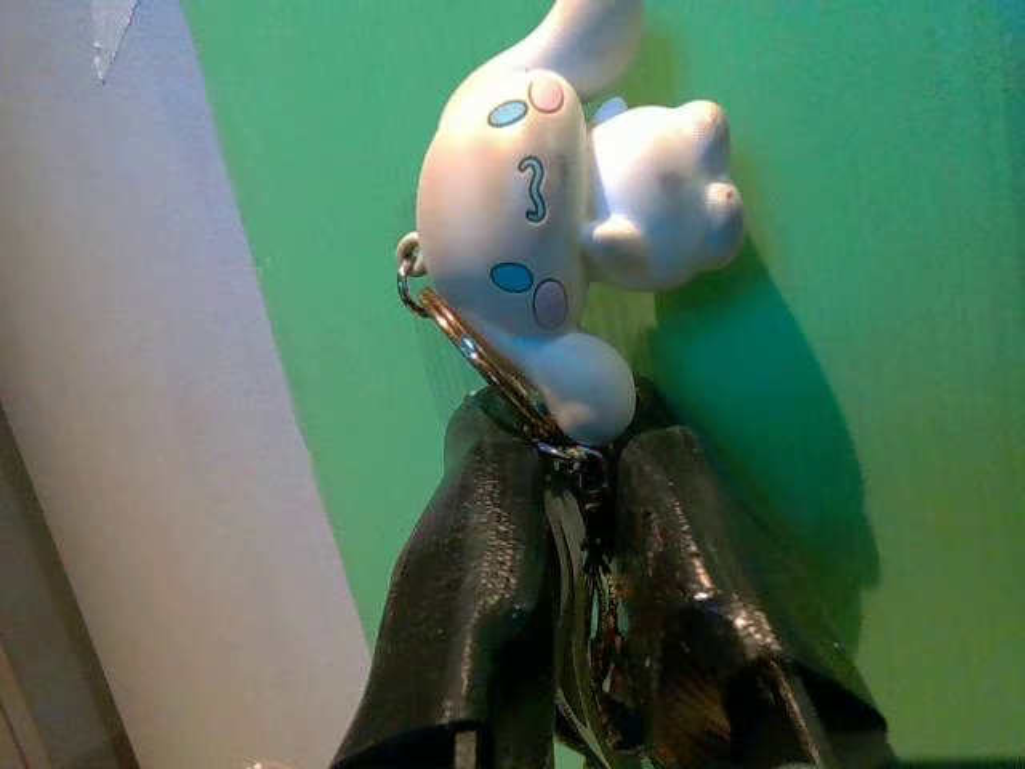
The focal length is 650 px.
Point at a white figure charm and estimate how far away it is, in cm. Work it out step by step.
Position in the image: (542, 204)
Edges: (469, 323), (711, 103)
Size in pixels = √((711 − 469)² + (323 − 103)²) = 327 px
Real size ≈ 4.0 cm
Distance = focal length × real size ÷ size in pixels = 650 × 4.0 ÷ 327 = 8.0 cm
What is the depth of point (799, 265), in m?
0.087
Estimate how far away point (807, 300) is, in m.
0.088
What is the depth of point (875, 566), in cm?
9.3
